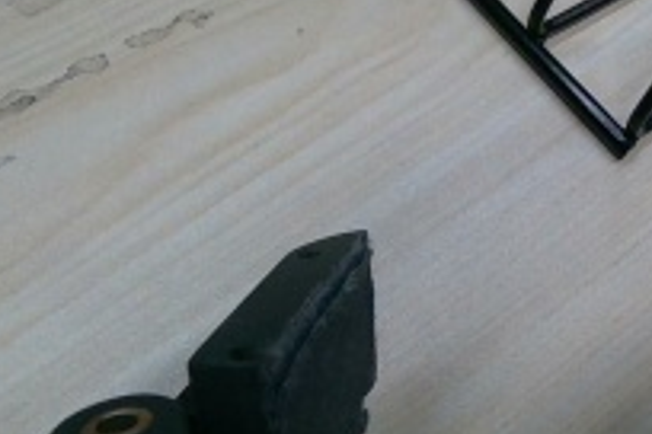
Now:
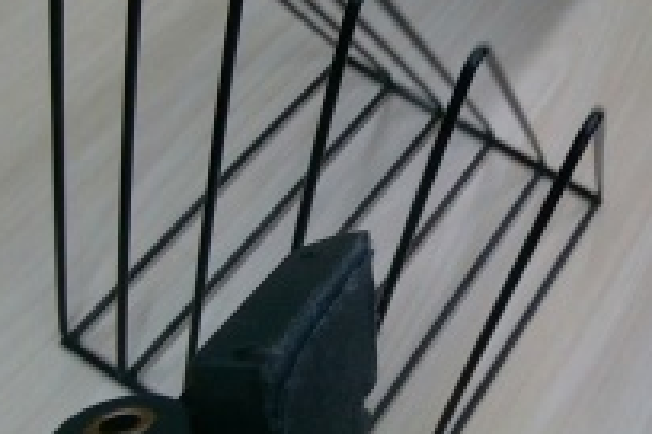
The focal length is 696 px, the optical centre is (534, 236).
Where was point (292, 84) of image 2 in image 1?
out of view
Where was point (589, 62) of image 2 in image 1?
out of view
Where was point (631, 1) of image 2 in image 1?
out of view
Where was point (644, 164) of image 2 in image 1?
out of view
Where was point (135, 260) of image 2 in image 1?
out of view
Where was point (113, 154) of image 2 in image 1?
out of view
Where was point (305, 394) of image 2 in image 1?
on the gripper
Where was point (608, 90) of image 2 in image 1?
out of view
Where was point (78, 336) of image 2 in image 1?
out of view
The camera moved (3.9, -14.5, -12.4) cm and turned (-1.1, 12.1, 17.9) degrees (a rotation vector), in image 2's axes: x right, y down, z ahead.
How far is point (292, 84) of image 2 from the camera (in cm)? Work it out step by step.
Match in image 1: out of view, so can't triangulate
Depth by eye ≈ 36.6 cm
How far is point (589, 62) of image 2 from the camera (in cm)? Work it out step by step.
Match in image 1: out of view, so can't triangulate
Depth by eye ≈ 40.1 cm
